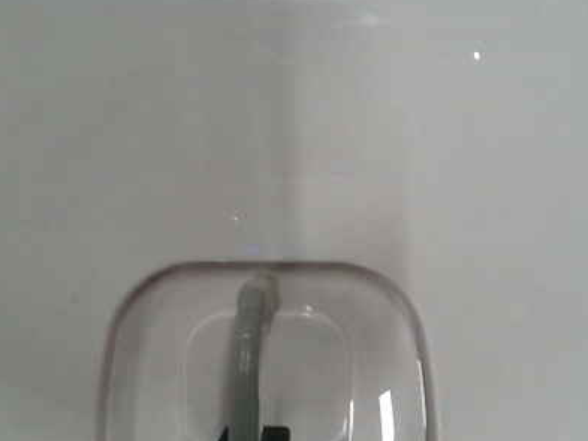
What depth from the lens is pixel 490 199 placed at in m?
0.157

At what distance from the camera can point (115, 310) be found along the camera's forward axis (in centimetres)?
15.6

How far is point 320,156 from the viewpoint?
0.512ft

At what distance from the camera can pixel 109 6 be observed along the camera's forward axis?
0.501 ft

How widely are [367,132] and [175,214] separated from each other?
55 mm

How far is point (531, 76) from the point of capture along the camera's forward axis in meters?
0.157

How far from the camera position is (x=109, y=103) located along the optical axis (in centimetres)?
15.4

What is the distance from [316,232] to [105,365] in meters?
0.069

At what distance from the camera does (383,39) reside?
0.156m

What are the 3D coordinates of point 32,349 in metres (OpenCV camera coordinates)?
(-0.072, 0.035, 0.155)

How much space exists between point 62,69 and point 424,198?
0.101 m

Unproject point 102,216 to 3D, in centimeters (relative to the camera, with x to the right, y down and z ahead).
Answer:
(-5.1, -0.1, 15.5)

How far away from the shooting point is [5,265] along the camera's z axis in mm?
155
